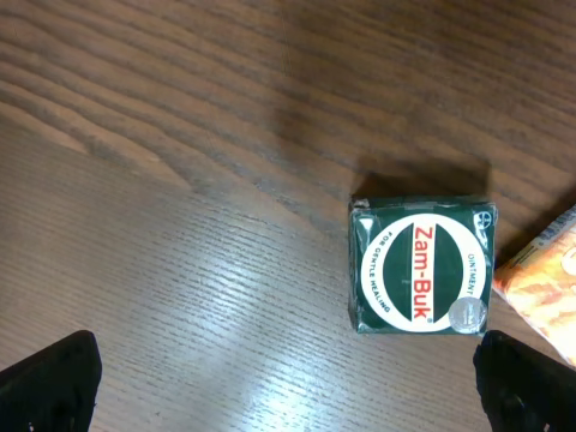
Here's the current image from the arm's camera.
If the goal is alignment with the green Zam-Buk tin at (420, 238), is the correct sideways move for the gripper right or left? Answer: right
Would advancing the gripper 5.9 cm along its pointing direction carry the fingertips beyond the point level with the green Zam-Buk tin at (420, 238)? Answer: no
